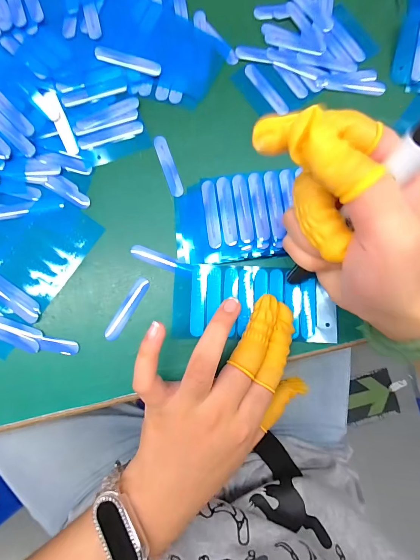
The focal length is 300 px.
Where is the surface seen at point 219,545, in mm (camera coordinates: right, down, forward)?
(7, 208, 237)

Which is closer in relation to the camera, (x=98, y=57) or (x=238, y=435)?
(x=238, y=435)

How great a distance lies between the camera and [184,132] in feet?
0.796

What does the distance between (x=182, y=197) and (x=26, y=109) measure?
0.135 metres

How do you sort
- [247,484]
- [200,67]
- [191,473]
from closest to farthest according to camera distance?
[191,473] → [200,67] → [247,484]

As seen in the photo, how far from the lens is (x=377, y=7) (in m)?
0.268

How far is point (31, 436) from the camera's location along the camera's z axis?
38.6 centimetres

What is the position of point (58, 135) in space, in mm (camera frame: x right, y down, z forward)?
(-117, -112, 235)

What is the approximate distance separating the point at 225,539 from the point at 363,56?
1.348 feet

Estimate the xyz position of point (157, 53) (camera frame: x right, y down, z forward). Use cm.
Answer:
(-4.2, -18.1, 24.2)

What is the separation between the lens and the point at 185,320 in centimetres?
22.0

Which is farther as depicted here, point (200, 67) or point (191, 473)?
point (200, 67)

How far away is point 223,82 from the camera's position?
24.8 cm

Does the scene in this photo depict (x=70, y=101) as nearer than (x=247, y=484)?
Yes

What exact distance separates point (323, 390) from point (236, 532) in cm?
20.8

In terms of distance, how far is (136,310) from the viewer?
22.5 cm

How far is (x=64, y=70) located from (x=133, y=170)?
0.093 m

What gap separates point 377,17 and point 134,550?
44.2 cm

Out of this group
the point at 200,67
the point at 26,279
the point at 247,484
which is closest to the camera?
the point at 26,279

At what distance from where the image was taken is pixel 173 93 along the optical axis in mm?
244

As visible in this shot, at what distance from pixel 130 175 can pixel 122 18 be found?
0.125 m

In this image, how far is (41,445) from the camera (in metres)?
0.394

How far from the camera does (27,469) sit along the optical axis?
0.387m
